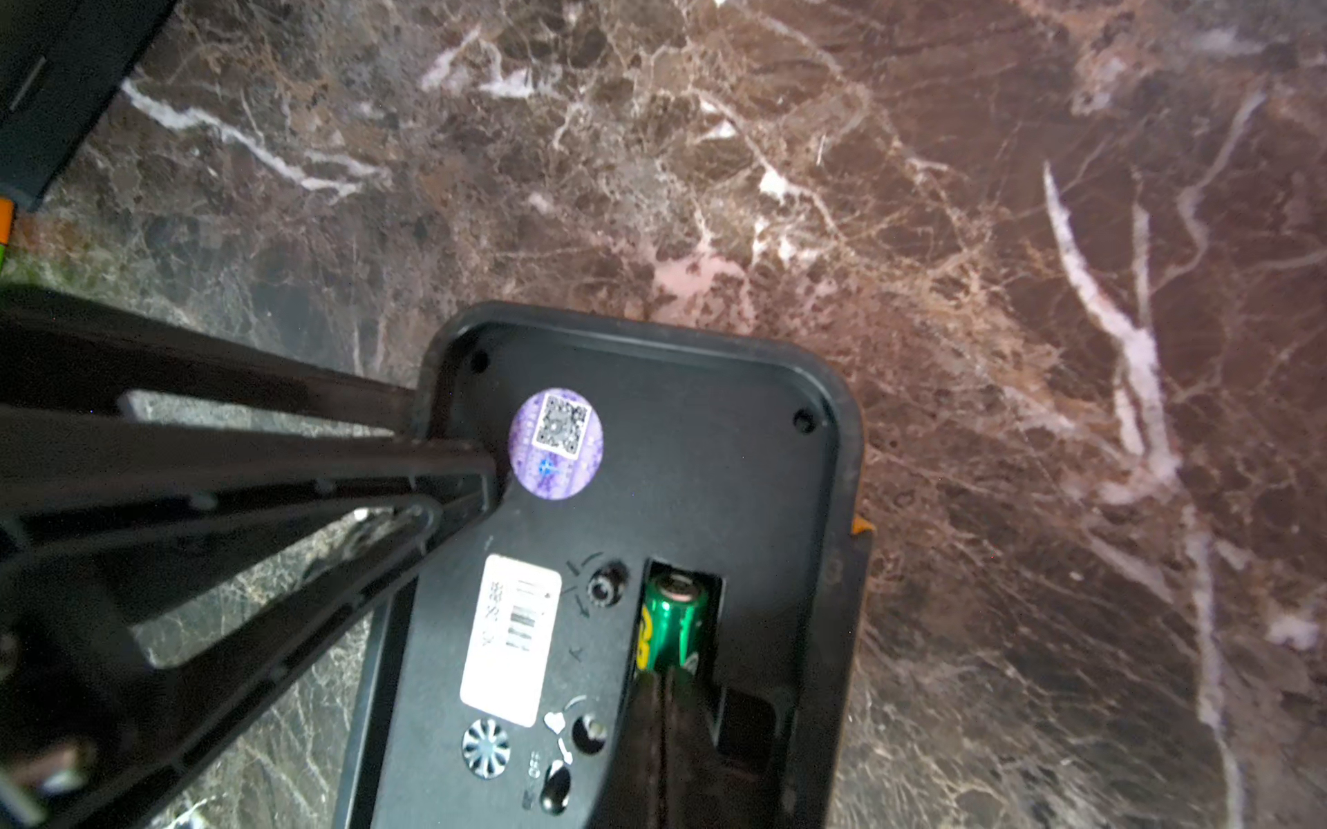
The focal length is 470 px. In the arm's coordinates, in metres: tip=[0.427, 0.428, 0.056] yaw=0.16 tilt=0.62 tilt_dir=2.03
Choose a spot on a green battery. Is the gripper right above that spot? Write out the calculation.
Green battery: at (671, 617)
Going straight down, the gripper lands at: (688, 635)
Gap right in the image ≈ 0.002 m
Gap up in the image ≈ 0.015 m
Image right, in the arm's axes = (cos(yaw), sin(yaw)) = (cos(0.16), sin(0.16)) = (0.987, 0.159)
Image up, in the arm's axes = (-sin(yaw), cos(yaw)) = (-0.159, 0.987)
Move = gap right · image right + gap up · image up = 0.002 · (0.987, 0.159) + 0.015 · (-0.159, 0.987) = (0.000, 0.015) m
New position = tip + move = (0.427, 0.428) + (0.000, 0.015) = (0.427, 0.443) m
Length of the move = √(0.000² + 0.015²) = 0.015 m
Lined up (within 0.02 m)? 0.015 < 0.02, so yes
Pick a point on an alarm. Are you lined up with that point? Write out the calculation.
Alarm: at (683, 444)
Going straight down, the gripper lands at: (688, 635)
Gap right in the image ≈ 0.005 m
Gap up in the image ≈ 0.048 m
Image right, in the arm's axes = (cos(yaw), sin(yaw)) = (cos(0.16), sin(0.16)) = (0.987, 0.159)
Image up, in the arm's axes = (-sin(yaw), cos(yaw)) = (-0.159, 0.987)
Move = gap right · image right + gap up · image up = 0.005 · (0.987, 0.159) + 0.048 · (-0.159, 0.987) = (-0.003, 0.048) m
New position = tip + move = (0.427, 0.428) + (-0.003, 0.048) = (0.424, 0.476) m
Length of the move = √((-0.003)² + 0.048²) = 0.048 m
Lined up (within 0.02 m)? 0.048 ≥ 0.02, so no
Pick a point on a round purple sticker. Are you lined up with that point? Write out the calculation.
Round purple sticker: at (555, 444)
Going straight down, the gripper lands at: (688, 635)
Gap right in the image ≈ -0.025 m
Gap up in the image ≈ 0.048 m
Image right, in the arm's axes = (cos(yaw), sin(yaw)) = (cos(0.16), sin(0.16)) = (0.987, 0.159)
Image up, in the arm's axes = (-sin(yaw), cos(yaw)) = (-0.159, 0.987)
Move = gap right · image right + gap up · image up = -0.025 · (0.987, 0.159) + 0.048 · (-0.159, 0.987) = (-0.032, 0.043) m
New position = tip + move = (0.427, 0.428) + (-0.032, 0.043) = (0.395, 0.471) m
Length of the move = √((-0.032)² + 0.043²) = 0.054 m
Lined up (within 0.02 m)? 0.054 ≥ 0.02, so no
